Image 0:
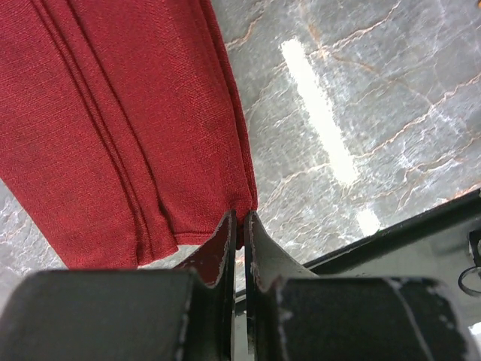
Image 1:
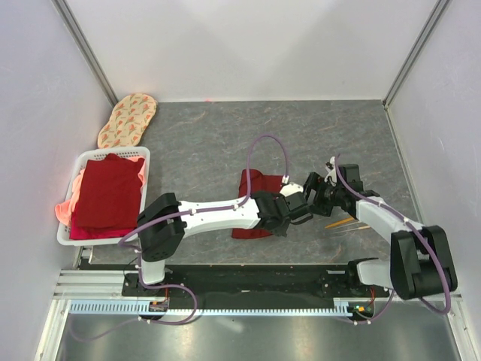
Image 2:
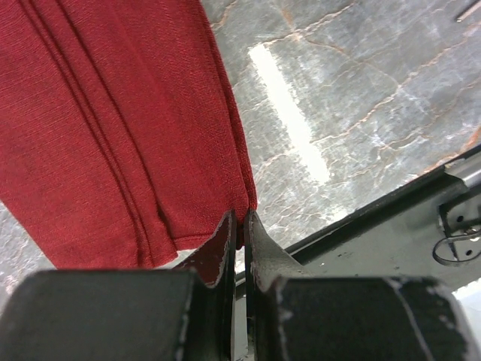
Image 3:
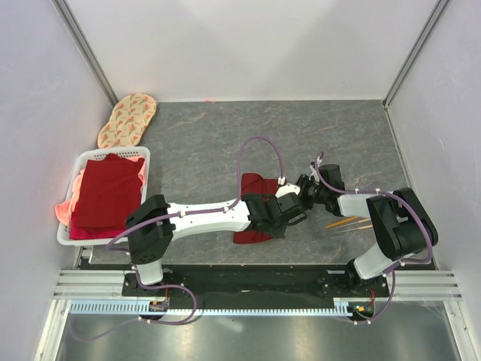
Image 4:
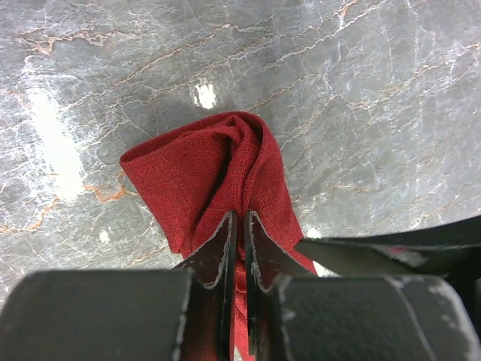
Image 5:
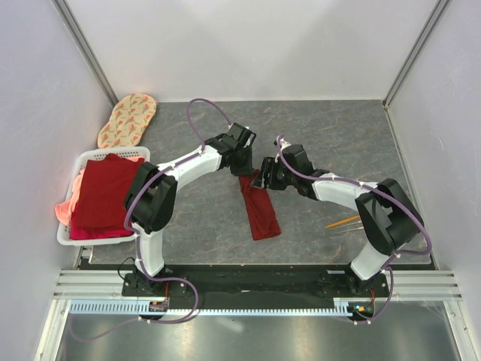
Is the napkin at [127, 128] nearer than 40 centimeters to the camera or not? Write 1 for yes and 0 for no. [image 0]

1

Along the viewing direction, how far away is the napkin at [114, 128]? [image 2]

17.9 centimeters.

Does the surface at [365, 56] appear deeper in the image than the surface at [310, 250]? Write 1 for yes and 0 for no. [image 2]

0

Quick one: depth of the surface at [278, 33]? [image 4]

17.4 centimeters.

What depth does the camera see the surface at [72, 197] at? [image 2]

19.0 centimeters.

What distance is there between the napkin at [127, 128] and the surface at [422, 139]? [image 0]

19.1 centimeters.

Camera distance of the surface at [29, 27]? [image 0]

15.5 centimeters.

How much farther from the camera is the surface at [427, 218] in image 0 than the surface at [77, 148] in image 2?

4.3 centimeters.

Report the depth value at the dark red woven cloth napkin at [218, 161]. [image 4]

16.1 centimeters.

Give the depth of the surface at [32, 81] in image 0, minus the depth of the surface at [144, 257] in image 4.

-3.5 centimeters.

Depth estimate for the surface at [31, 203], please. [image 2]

18.9 centimeters.

